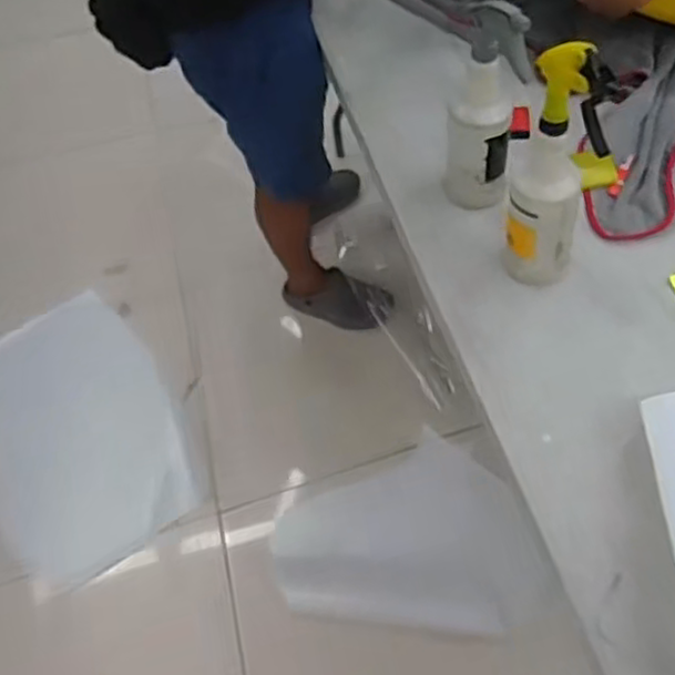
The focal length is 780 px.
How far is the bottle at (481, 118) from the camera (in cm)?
98.6
